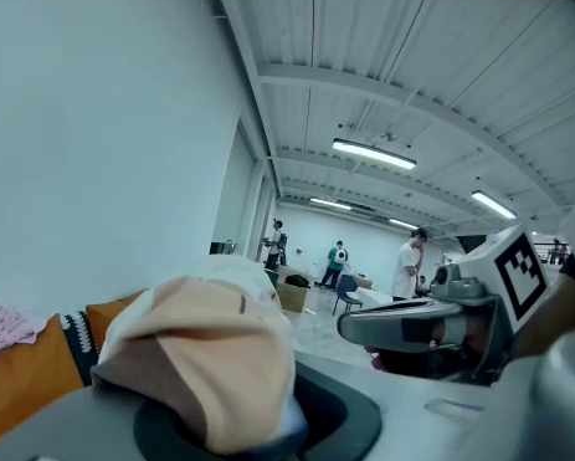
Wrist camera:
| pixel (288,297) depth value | 2.98 meters |
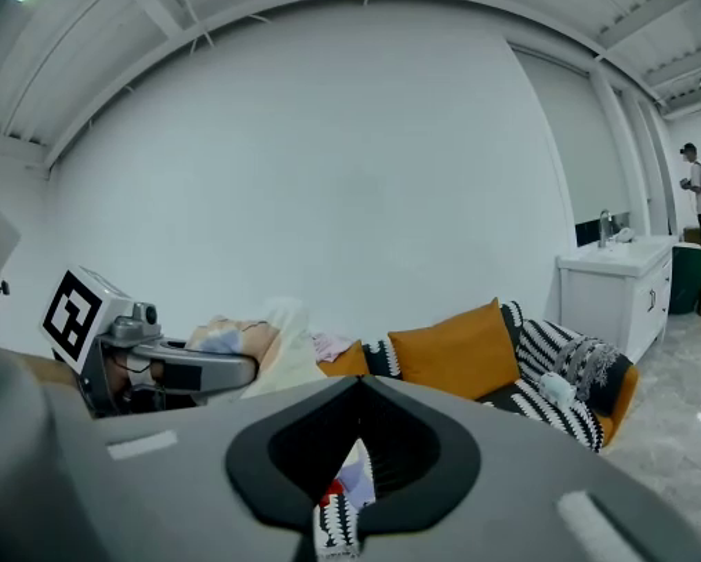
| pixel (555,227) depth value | 0.90 meters |
